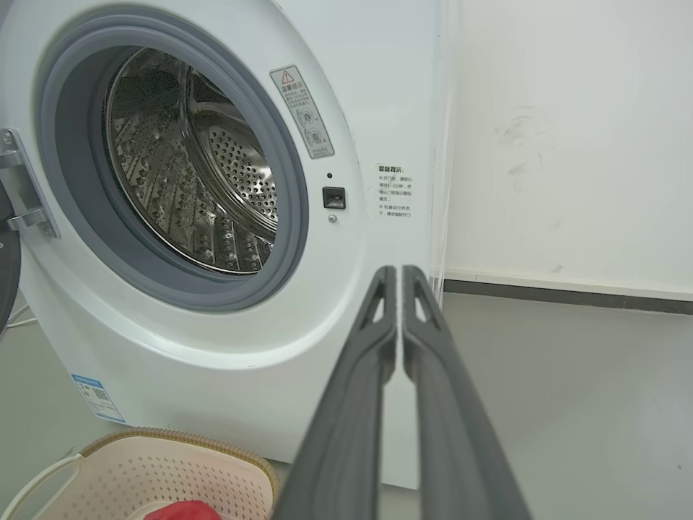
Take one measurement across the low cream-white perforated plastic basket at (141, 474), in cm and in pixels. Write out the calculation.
Physical span: about 29.2 cm
Edges: (40, 474), (275, 474)
Span in the image = 275 - 40 = 235 px
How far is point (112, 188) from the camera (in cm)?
49.7
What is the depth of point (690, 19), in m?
0.675
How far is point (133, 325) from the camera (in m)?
0.516
